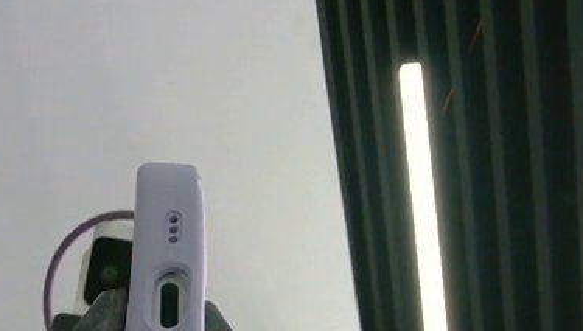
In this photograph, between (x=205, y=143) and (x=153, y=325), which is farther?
(x=205, y=143)

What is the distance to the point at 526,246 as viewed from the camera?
2.317 meters

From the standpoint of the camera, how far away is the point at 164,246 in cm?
10.8

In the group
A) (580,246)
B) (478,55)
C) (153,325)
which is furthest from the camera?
(478,55)

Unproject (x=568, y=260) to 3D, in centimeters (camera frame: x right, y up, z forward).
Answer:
(81.7, -29.3, 218.9)

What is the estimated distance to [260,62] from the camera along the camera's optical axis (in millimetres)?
939

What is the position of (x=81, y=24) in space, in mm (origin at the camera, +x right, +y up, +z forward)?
(-259, 175, 811)

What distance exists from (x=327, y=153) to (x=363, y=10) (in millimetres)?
1865

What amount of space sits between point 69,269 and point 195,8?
0.376m

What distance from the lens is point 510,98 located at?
2.240 metres

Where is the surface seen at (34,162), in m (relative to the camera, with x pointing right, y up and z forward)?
(-0.315, 0.005, 0.790)

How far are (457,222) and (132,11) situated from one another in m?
1.911

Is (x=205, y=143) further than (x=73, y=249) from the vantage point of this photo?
Yes

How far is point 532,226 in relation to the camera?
229.0 cm

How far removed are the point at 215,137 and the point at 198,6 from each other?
172mm

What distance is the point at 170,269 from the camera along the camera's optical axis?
0.106 metres

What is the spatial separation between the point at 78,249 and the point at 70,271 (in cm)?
3.0

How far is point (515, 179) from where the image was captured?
7.463ft

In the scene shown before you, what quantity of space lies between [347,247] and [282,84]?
0.871 ft

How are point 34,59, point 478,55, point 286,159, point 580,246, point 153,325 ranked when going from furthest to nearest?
point 478,55
point 580,246
point 286,159
point 34,59
point 153,325

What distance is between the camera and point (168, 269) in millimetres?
106

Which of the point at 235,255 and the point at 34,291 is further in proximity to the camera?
the point at 235,255

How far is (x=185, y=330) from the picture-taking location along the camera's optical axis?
0.098 meters
